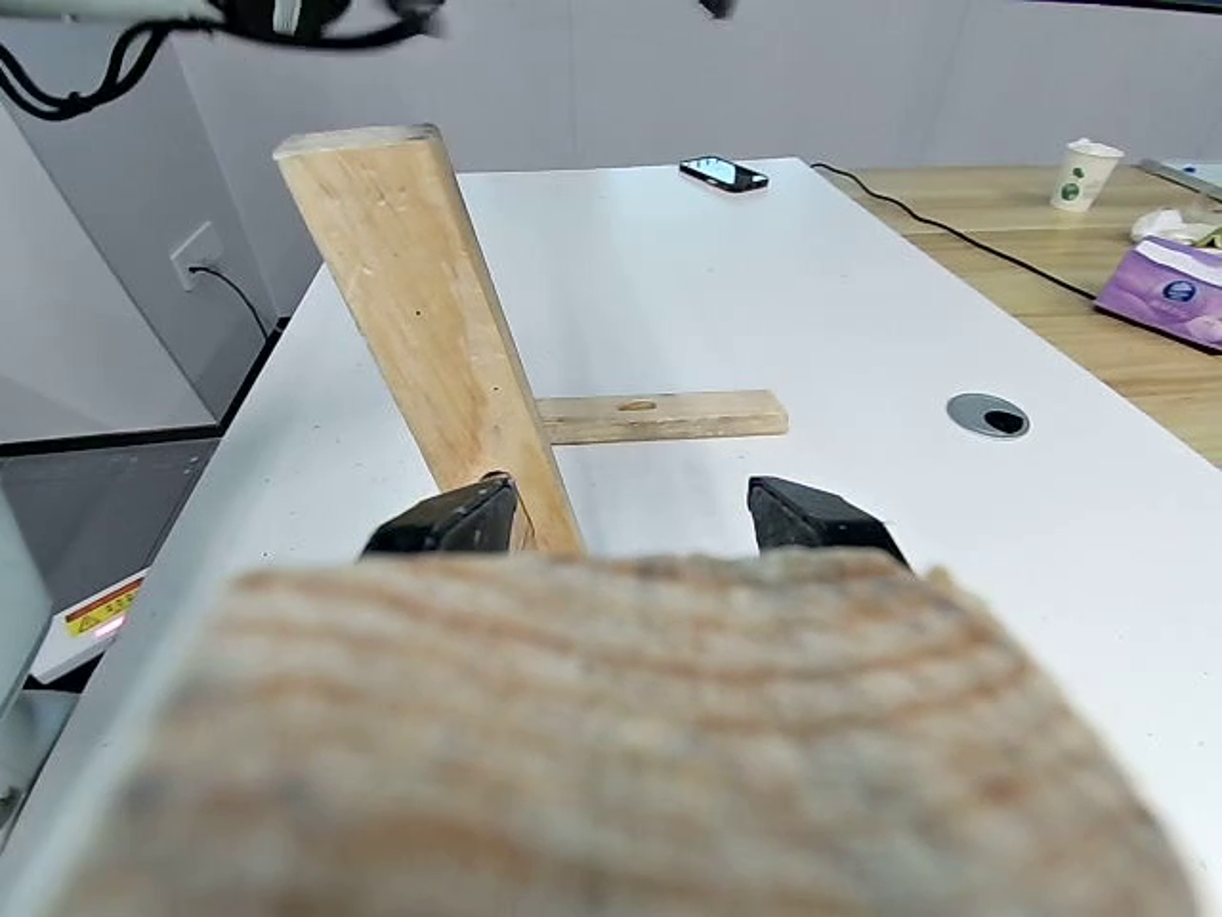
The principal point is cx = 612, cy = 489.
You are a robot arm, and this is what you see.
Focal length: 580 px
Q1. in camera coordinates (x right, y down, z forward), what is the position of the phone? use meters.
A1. [0.164, -0.479, 0.916]

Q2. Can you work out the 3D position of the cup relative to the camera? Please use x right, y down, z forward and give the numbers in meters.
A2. [0.697, -0.469, 0.877]

